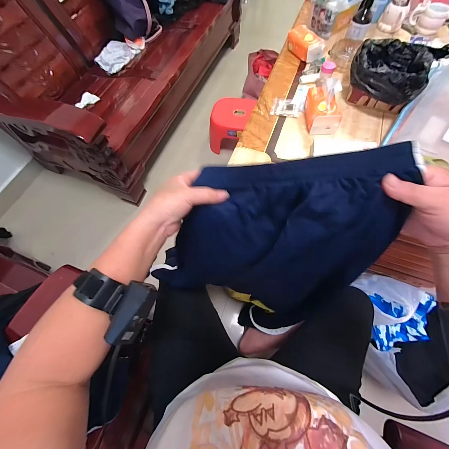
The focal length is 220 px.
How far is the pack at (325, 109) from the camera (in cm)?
71.0
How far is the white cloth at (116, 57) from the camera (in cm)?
119.6
